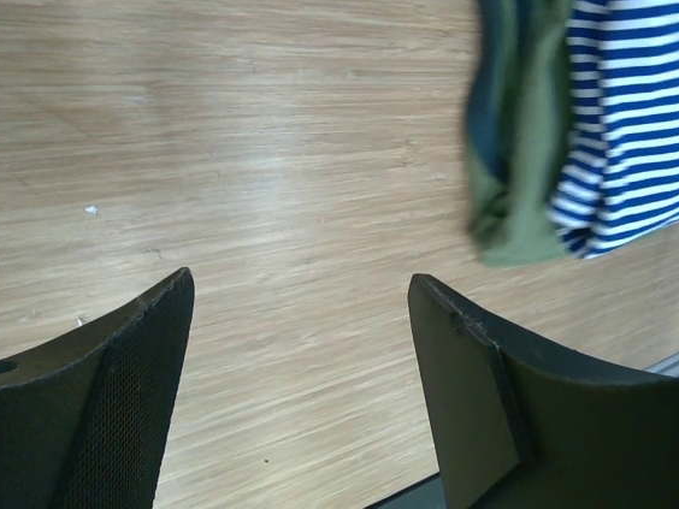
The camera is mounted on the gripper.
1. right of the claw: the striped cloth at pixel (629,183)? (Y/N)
Y
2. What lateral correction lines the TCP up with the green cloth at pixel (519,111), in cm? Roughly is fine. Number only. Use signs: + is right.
14
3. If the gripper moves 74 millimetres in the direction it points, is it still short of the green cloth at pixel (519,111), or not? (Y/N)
Y
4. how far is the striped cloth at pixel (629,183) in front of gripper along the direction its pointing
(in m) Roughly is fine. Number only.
0.14
